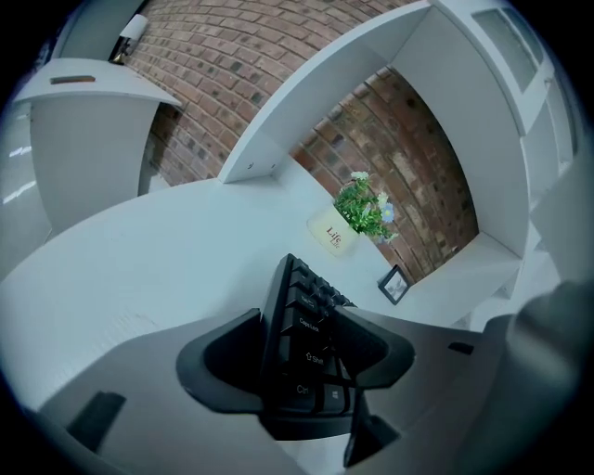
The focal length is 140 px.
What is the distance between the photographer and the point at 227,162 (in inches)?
6.89

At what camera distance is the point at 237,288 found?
11.9cm

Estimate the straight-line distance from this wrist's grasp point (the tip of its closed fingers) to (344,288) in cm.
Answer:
19.1

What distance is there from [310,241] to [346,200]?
4.72 inches

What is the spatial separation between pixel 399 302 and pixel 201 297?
0.675 m

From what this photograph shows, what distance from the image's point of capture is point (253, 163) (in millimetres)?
230

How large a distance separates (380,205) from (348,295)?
0.190 meters

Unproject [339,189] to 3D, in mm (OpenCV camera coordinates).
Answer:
(144, -169, 448)

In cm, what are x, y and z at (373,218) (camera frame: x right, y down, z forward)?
(15.1, -4.1, 25.4)

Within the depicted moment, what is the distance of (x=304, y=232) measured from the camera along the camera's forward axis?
0.297 meters

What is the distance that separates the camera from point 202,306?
0.088 m

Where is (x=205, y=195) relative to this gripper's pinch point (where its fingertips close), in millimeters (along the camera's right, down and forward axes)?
(-125, -110, 46)

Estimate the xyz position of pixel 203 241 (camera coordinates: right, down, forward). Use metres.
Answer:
(-0.091, 0.002, 0.122)

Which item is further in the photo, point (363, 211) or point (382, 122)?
point (382, 122)

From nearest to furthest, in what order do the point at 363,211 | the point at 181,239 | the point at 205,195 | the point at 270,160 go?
the point at 181,239, the point at 205,195, the point at 363,211, the point at 270,160

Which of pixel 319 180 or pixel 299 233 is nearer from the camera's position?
pixel 299 233

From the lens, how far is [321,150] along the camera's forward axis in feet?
1.305

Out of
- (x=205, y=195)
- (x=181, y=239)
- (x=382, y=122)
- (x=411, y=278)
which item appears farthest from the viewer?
(x=411, y=278)

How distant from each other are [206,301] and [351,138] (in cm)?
51.3

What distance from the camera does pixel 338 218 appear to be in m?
0.287

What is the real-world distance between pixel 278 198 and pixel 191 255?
9.62 inches

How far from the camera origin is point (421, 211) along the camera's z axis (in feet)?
1.371

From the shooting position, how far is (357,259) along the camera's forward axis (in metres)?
0.460

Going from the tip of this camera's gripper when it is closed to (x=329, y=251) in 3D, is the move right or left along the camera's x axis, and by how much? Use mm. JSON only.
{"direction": "right", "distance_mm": 67}

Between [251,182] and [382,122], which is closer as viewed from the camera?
[251,182]

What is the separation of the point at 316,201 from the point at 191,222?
340 millimetres

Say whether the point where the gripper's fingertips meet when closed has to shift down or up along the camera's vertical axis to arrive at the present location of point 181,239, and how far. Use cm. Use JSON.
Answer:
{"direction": "up", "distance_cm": 5.3}
